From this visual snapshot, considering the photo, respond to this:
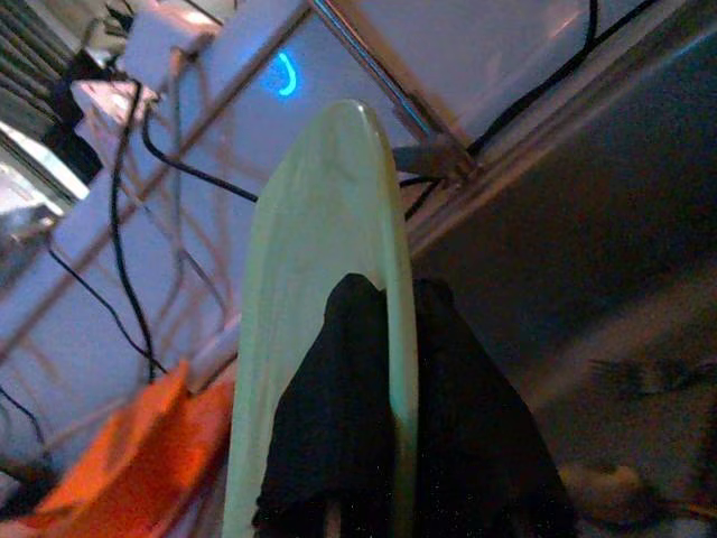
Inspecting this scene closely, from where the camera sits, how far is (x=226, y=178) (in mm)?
443

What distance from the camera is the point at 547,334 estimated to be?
1.256 ft

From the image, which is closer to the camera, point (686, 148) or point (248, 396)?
point (248, 396)

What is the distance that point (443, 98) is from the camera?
1.392 ft

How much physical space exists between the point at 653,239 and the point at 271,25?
0.36 meters

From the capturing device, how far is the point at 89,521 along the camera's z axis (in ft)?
0.94

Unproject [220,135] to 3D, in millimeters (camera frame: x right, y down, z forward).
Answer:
(-130, -122, 423)

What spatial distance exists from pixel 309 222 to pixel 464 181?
9.60 inches

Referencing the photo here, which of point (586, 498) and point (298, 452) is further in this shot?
point (586, 498)

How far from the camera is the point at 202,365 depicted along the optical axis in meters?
0.52

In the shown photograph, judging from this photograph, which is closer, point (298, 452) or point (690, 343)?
point (298, 452)

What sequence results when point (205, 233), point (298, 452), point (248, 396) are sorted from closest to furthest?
point (298, 452) → point (248, 396) → point (205, 233)

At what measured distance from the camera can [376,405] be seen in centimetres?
6.2

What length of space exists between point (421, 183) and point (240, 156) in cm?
17.8

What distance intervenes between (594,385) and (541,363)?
0.144 feet

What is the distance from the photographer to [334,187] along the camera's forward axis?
159mm

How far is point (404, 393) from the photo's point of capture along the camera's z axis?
0.208 ft

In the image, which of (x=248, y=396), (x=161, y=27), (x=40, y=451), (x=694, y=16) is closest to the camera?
(x=248, y=396)

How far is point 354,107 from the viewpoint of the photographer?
0.414 feet

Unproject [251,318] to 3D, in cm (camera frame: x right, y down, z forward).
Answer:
(-5.6, 3.0, 23.8)

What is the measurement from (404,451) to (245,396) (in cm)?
18.2

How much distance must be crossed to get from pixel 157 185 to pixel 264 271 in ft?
0.90

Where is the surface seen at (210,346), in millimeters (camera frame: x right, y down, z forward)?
(-173, 99, 523)
